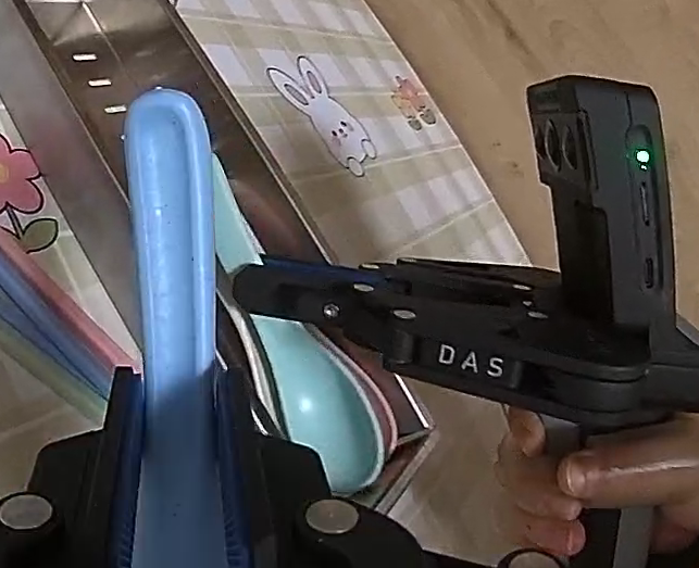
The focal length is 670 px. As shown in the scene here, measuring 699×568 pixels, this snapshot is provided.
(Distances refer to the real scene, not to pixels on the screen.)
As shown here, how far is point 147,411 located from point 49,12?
253mm

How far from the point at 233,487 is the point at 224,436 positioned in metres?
0.014

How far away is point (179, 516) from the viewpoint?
4.49 inches

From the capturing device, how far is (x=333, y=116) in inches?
18.10

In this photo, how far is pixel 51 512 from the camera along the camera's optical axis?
0.250ft

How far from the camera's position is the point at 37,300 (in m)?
0.209

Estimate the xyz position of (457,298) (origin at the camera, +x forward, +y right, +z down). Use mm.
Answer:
(268, 44, 6)

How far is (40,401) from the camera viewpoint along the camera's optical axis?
19.8cm

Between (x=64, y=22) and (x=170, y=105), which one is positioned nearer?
(x=170, y=105)

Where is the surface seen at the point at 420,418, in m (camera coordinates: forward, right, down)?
(0.294, 0.033, 0.059)

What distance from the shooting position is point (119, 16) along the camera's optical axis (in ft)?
0.981

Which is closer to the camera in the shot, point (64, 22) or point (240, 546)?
point (240, 546)

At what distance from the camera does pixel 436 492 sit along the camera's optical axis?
0.350m

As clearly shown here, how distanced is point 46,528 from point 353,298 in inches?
6.51

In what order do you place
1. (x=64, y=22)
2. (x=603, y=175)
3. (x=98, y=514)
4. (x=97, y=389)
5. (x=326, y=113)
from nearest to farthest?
(x=98, y=514) → (x=603, y=175) → (x=97, y=389) → (x=64, y=22) → (x=326, y=113)

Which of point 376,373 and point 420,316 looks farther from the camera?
point 376,373

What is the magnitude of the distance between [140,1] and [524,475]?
27.1cm

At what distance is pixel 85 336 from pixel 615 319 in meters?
0.178

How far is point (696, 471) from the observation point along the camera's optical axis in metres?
0.215

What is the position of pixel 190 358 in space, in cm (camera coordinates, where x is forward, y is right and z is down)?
(11.3, -2.7, 1.3)

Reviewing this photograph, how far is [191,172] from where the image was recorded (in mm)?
103

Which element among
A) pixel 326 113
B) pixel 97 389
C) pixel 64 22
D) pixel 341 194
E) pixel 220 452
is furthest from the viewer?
pixel 326 113

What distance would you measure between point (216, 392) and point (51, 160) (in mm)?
161
